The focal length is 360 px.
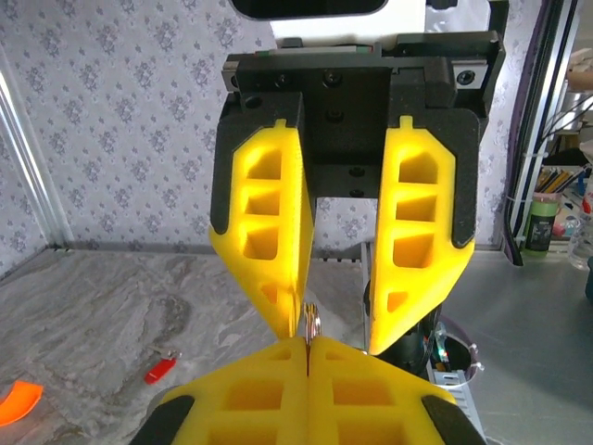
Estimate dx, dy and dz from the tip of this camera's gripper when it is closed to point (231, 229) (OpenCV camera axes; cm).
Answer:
(-2.2, -3.3, 1.5)

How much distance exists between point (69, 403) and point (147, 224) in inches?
18.09

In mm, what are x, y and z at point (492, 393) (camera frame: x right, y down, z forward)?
(240, 214, 451)

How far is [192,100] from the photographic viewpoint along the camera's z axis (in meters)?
0.710

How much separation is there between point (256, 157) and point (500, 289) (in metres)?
0.647

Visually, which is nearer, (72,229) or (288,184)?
(288,184)

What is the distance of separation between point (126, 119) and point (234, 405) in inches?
31.36

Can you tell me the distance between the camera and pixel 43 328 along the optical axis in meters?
0.588

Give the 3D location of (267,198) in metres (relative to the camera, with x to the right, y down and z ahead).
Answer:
(-0.010, -0.007, 0.111)

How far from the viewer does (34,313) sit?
623mm

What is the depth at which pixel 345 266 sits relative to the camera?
71.8cm

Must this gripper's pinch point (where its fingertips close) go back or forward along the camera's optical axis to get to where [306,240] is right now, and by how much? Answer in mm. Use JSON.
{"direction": "forward", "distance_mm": 35}

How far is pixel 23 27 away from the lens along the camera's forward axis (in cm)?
68.4

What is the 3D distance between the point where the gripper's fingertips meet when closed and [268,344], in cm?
47.4

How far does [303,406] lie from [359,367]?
0.017 m

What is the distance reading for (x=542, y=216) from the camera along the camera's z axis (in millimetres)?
682

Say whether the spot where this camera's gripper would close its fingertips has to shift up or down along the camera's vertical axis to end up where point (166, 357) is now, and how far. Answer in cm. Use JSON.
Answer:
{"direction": "down", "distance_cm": 15.9}

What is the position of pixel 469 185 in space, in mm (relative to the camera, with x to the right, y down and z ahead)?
(47, -10, 100)

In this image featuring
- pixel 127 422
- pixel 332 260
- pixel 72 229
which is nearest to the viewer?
pixel 127 422

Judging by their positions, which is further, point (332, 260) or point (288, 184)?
point (332, 260)

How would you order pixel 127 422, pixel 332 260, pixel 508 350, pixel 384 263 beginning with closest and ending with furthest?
pixel 384 263
pixel 127 422
pixel 508 350
pixel 332 260

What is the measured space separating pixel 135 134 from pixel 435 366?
2.309 feet

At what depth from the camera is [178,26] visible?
65.2 centimetres

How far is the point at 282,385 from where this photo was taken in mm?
69

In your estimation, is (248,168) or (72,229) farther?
(72,229)

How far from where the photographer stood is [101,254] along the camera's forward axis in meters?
0.792

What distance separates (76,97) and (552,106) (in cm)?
88.9
